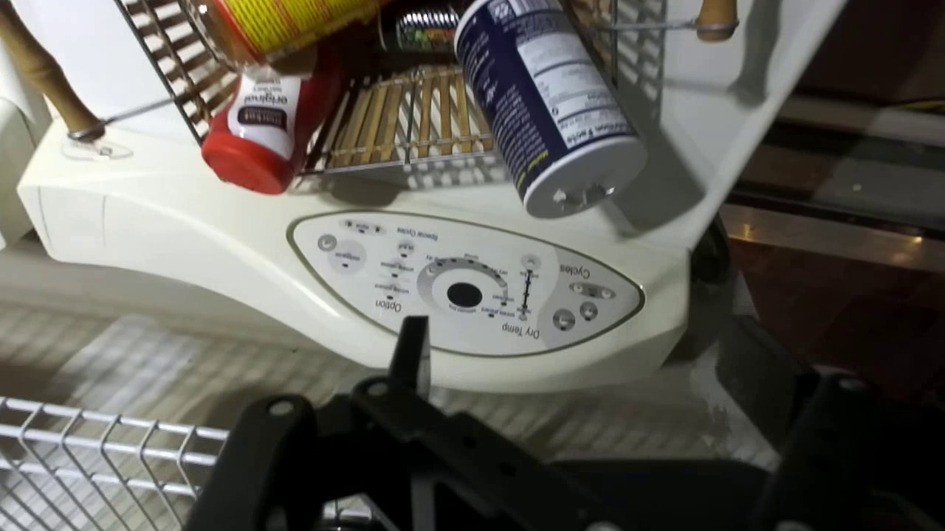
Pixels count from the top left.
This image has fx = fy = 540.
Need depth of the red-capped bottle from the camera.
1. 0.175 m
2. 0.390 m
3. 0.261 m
2. 0.390 m

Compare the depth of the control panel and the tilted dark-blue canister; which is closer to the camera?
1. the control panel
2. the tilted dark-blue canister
2. the tilted dark-blue canister

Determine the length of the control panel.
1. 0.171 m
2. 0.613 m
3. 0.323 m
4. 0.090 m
3. 0.323 m

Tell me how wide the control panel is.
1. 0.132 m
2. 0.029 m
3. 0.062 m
1. 0.132 m

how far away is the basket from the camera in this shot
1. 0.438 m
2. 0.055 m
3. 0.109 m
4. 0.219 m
1. 0.438 m

